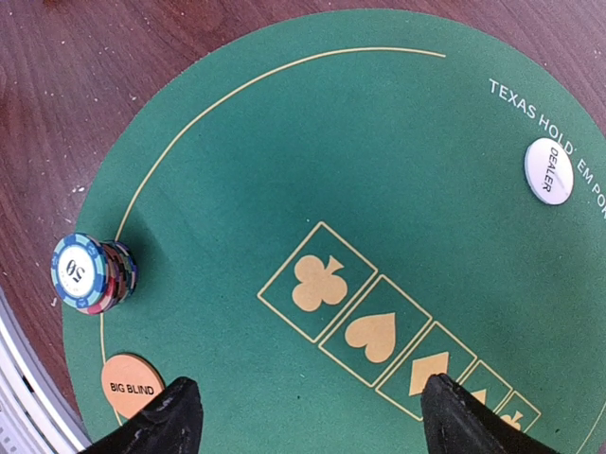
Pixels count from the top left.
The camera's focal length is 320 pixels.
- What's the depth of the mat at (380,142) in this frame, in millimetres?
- approximately 181 mm
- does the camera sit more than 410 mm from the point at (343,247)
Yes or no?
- no
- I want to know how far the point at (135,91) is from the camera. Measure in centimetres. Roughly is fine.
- approximately 19 cm
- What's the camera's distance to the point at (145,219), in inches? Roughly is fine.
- approximately 7 in
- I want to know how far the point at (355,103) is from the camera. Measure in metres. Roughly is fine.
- approximately 0.18 m
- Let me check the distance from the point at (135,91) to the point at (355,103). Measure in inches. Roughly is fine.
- approximately 6 in
